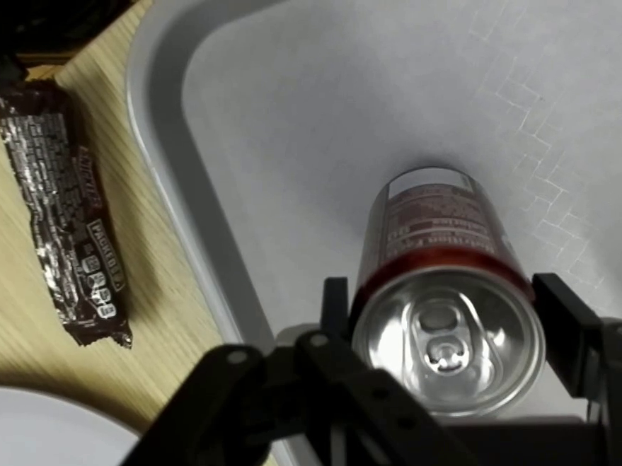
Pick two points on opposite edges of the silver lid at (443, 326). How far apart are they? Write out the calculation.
Physical size ≈ 5.0 cm
Endpoints: (389, 283), (526, 391)
Size in the image = √((526 − 389)² + (391 − 283)²) = 174 px
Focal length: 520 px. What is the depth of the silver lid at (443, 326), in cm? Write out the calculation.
Depth = focal length × physical size / size in the image = 520 × 5.0 / 174 = 14.9 cm
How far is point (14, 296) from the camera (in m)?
0.29
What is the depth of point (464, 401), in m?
0.15
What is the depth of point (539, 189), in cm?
23.8
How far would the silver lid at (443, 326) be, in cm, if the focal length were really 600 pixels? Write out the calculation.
Depth = focal length × physical size / size in the image = 600 × 5.0 / 174 = 17.2 cm
